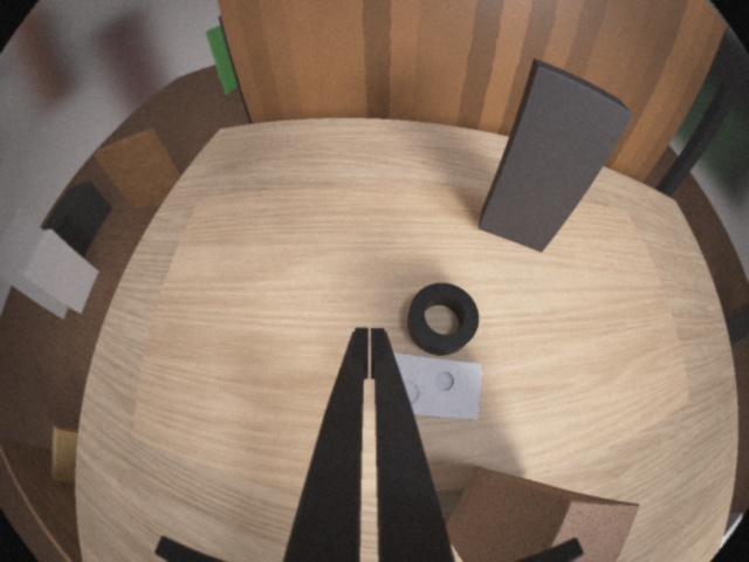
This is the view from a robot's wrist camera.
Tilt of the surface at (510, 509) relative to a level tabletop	90°
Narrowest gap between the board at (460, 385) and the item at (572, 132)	14 centimeters
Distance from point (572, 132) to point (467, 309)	16 centimeters
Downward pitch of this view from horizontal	61°
